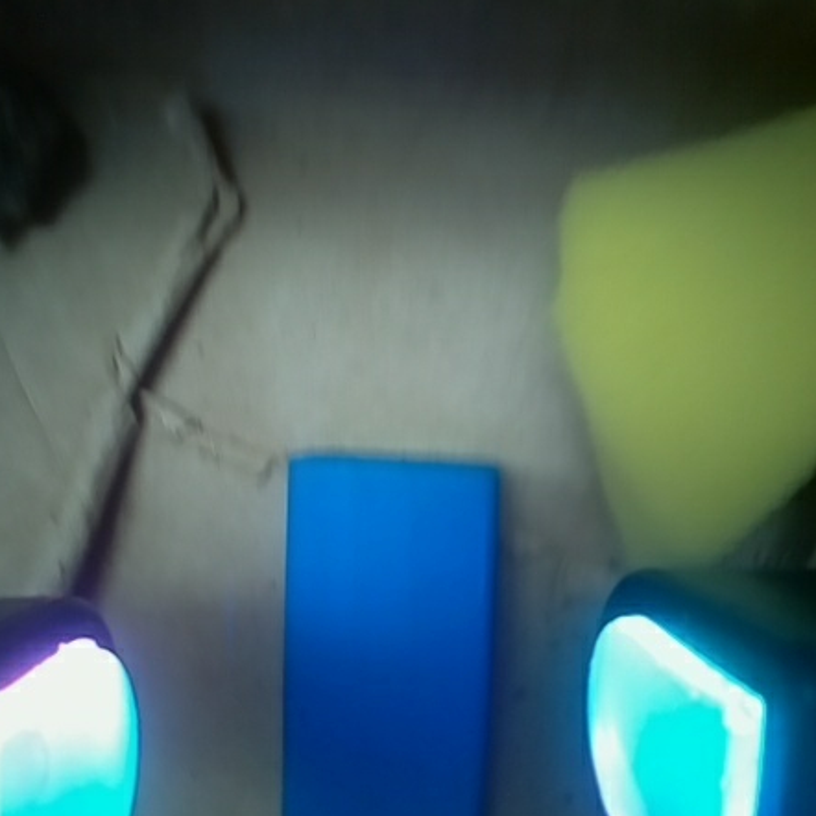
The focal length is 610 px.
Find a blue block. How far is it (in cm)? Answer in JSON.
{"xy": [390, 540], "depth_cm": 8.2}
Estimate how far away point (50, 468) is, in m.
0.106
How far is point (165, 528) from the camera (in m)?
0.100
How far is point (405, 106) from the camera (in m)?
0.095
